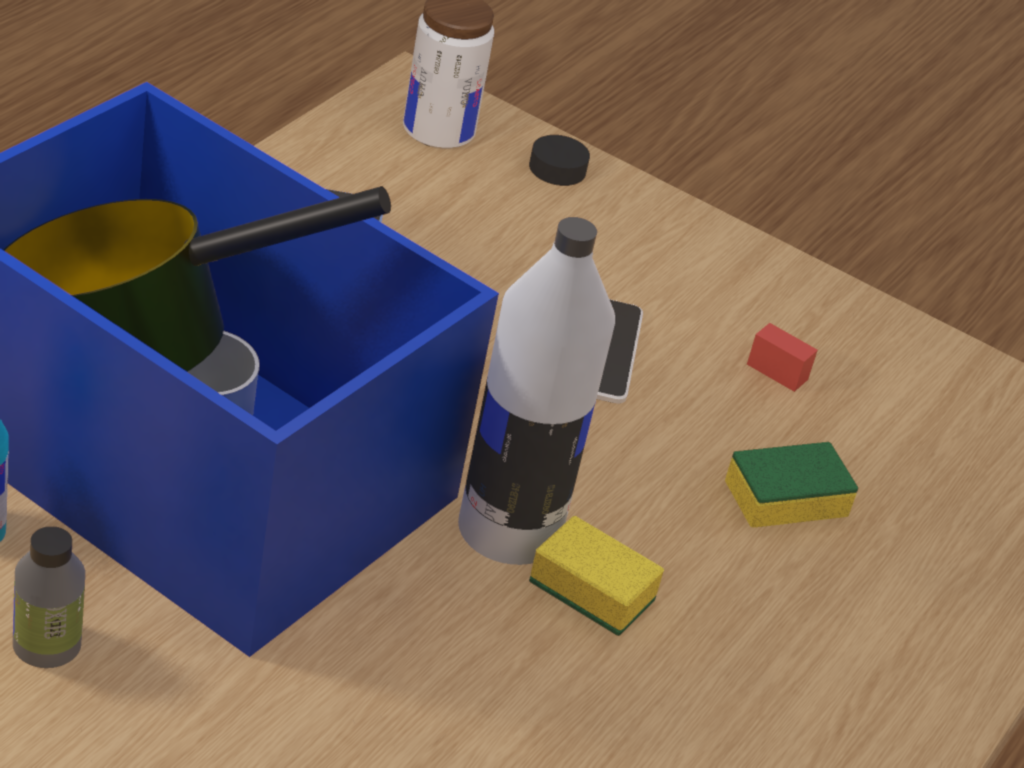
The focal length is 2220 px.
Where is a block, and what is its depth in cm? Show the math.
Position in the image: (782, 357)
Opposite edges: (754, 341), (809, 372)
Size in pixels = sqrt((809 - 754)**2 + (372 - 341)**2) = 63 px
Actual size ~ 5.9 cm
Distance from the camera = focal length * actual size / size in pixels = 2220 * 5.9 / 63 = 207.9 cm
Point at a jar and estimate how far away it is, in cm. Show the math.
Position in the image: (448, 72)
Opposite edges: (412, 66), (485, 78)
Size in pixels = sqrt((485 - 412)**2 + (78 - 66)**2) = 74 px
Actual size ~ 7.4 cm
Distance from the camera = focal length * actual size / size in pixels = 2220 * 7.4 / 74 = 222.0 cm
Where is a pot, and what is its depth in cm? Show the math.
Position in the image: (179, 284)
Opposite edges: (196, 218), (204, 359)
Size in pixels = sqrt((204 - 196)**2 + (359 - 218)**2) = 141 px
Actual size ~ 11.8 cm
Distance from the camera = focal length * actual size / size in pixels = 2220 * 11.8 / 141 = 185.8 cm
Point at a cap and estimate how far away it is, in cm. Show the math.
Position in the image: (559, 160)
Opposite edges: (531, 154), (587, 165)
Size in pixels = sqrt((587 - 531)**2 + (165 - 154)**2) = 57 px
Actual size ~ 5.8 cm
Distance from the camera = focal length * actual size / size in pixels = 2220 * 5.8 / 57 = 225.9 cm
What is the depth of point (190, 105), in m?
3.459
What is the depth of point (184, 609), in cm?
172.6
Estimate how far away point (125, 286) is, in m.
1.708
